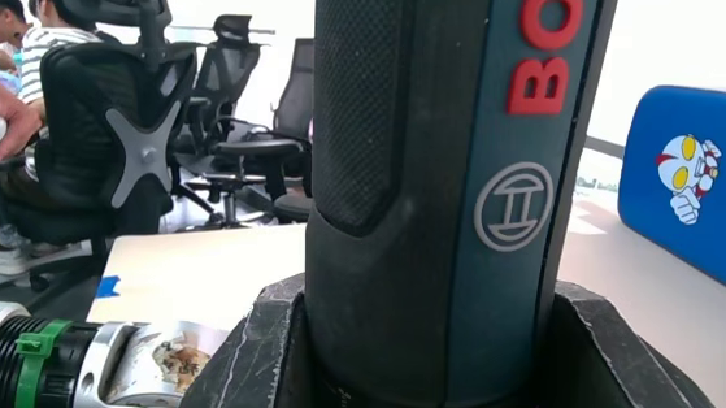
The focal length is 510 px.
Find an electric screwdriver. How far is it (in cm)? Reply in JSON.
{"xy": [463, 33], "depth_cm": 5.3}
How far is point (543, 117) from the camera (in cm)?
5.8
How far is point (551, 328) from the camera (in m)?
0.077
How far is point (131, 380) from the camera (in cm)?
22.4
